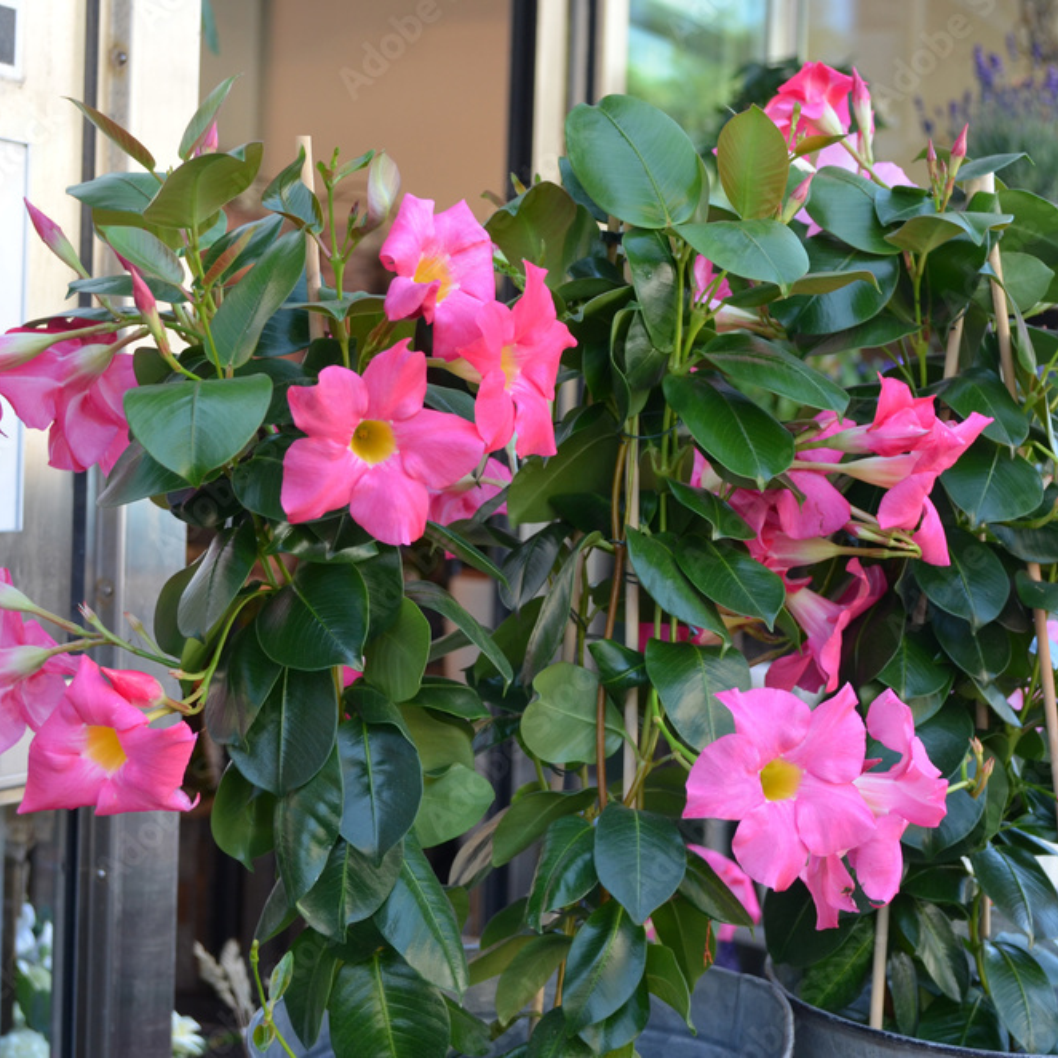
estimated depth of the pink flower at (x=783, y=780): 849 millimetres
width across the pink flower at (x=783, y=780): 83 millimetres
the pink mandevilla flower at (x=374, y=448) vs the wooden stake at (x=879, y=970) closest: the pink mandevilla flower
the green leaf at (x=424, y=922) z distance from camera: 886 millimetres
the pink mandevilla flower at (x=374, y=448) measured width: 79 millimetres
